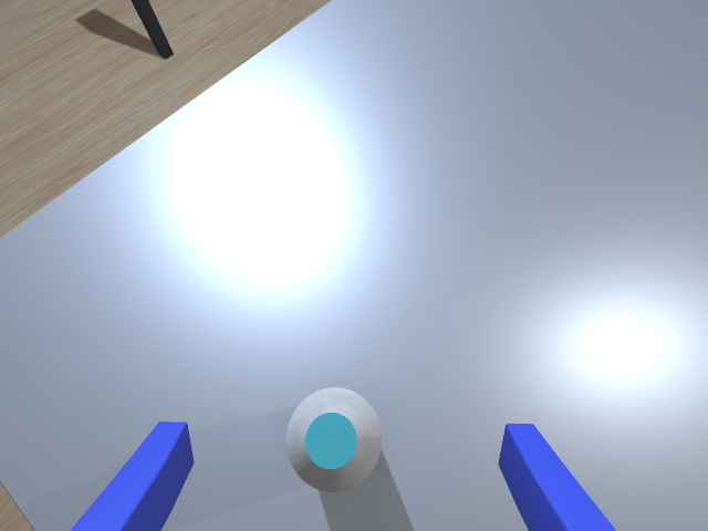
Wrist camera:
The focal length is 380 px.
**Question:** The bottle: how far in front of the fingers, along the direction the hand points, in cm?
**Answer:** 7.4 cm

**Question:** So if I just push forward from here, do I pass within 3 cm of the bottle? Yes or no?
**Answer:** No

**Question:** To center the gripper on the spot at (445,283), go left or right?
**Answer:** Right

**Question:** Approach-axis distance from fingertips to the spot at (445,283), please. Answer in cm.
**Answer:** 30.8 cm

**Question:** From the wrist camera, does the spot at (527,343) show up left or right of the gripper?
**Answer:** Right

**Question:** Along the approach vector, what's the offset from the TCP to the spot at (527,343), in cm?
**Answer:** 26.1 cm

